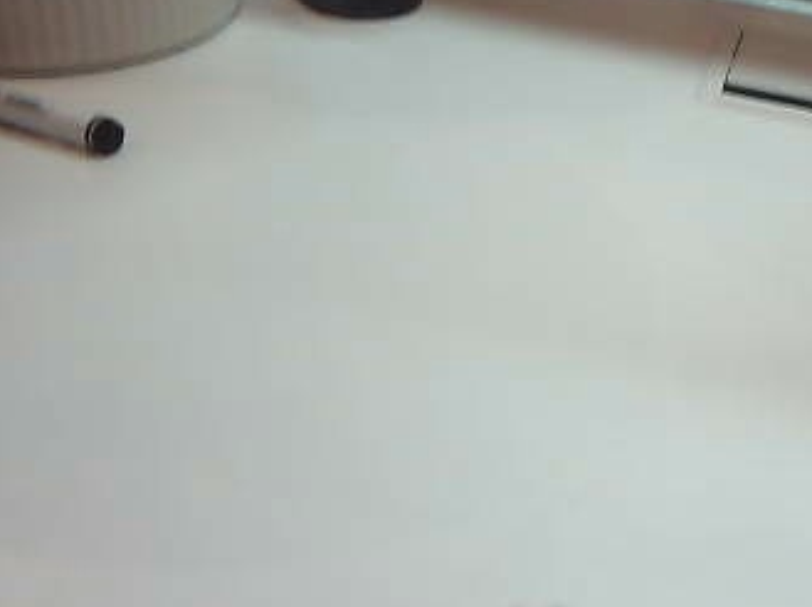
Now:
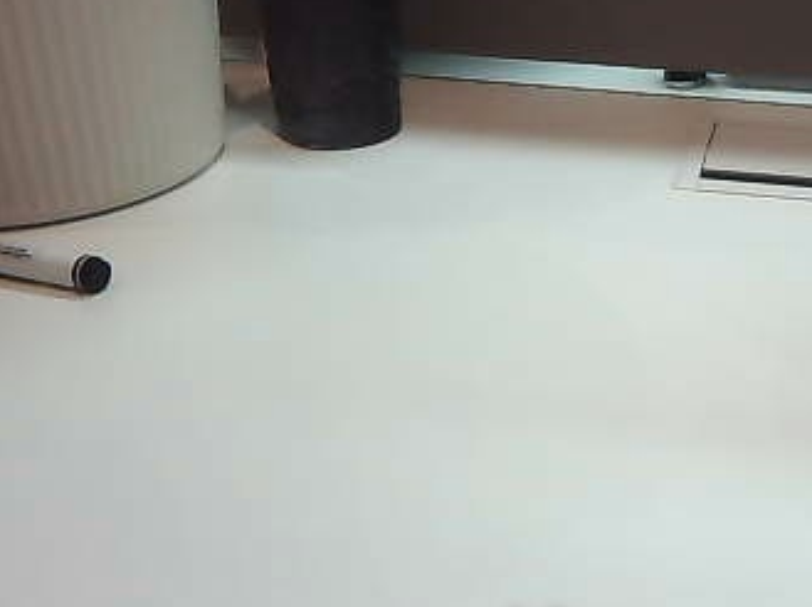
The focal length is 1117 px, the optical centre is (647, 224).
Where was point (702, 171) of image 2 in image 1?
[725, 84]
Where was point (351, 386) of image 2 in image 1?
[363, 282]
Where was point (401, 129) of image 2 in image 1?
[421, 3]
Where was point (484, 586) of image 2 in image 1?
[487, 507]
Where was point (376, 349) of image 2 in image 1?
[388, 245]
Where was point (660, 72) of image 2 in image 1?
out of view
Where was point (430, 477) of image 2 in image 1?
[438, 388]
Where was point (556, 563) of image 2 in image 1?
[558, 491]
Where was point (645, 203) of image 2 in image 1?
[665, 113]
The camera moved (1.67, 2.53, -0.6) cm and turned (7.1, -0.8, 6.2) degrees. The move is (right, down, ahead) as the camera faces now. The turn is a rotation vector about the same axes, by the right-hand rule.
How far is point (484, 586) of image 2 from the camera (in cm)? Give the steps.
Match in image 1: (487, 507)
Lens distortion: small
Without the rotation = (487, 507) rotated by (-7.1, 0.8, -6.2) degrees = (537, 675)
Disparity in y = 675 - 586 = 89 px
Pixels from centre = 675 - 224 = 451 px
Depth = (focal length × move down - pixels from centre × move ahead) / disparity = (1117 × 2.53 - 451 × (-0.6)) / 89 = (2826.01 - (-270.6)) / 89 = 3096.61 / 89 = 34.8 cm
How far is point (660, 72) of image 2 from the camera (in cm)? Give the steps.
Match in image 1: out of view, so can't triangulate
Estimated depth ≈ 76.5 cm
